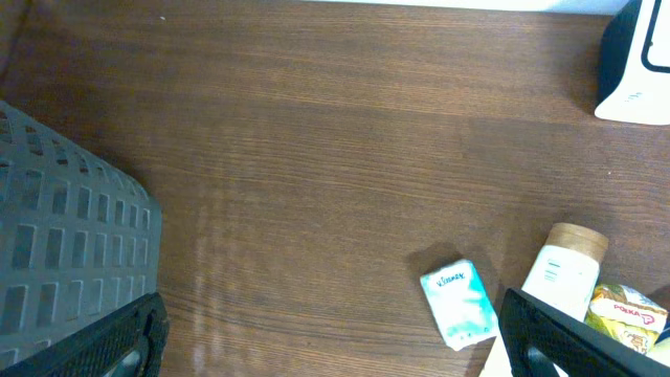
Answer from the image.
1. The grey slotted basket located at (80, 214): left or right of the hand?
left
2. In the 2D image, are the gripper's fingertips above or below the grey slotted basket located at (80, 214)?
below
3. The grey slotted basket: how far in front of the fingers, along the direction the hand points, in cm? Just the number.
15.3
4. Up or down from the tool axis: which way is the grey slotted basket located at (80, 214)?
down
